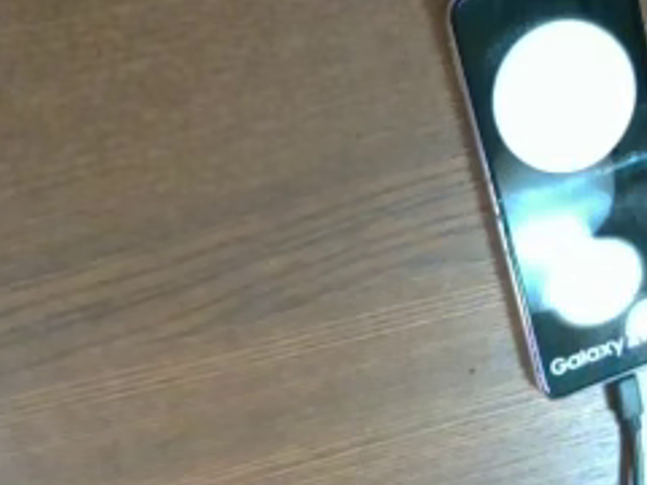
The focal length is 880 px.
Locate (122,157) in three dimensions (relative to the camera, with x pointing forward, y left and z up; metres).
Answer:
(0.298, 0.068, 0.029)

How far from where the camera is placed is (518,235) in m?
0.325

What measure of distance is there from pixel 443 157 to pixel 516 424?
11.4 centimetres

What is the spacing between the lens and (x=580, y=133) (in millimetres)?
317

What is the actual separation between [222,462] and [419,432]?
7.6 centimetres

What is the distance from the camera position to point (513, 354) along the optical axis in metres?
0.346

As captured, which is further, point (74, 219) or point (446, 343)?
point (446, 343)

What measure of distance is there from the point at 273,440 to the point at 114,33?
15.9 cm

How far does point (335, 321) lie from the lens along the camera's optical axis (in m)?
0.328

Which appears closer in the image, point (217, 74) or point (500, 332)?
point (217, 74)

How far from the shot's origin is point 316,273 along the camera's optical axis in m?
0.322

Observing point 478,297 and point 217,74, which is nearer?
point 217,74

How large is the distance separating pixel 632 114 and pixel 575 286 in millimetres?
69

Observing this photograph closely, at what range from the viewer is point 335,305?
32.7cm

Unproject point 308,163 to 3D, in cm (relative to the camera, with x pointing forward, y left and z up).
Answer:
(31.0, 0.5, 2.9)

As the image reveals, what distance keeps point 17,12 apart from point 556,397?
0.799 feet

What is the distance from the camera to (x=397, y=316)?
1.089ft

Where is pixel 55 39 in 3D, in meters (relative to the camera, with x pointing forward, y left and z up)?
(0.283, 0.087, 0.067)

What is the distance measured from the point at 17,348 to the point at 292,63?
137mm

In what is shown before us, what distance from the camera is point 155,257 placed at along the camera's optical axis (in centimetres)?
30.9

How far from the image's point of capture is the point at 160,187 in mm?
303
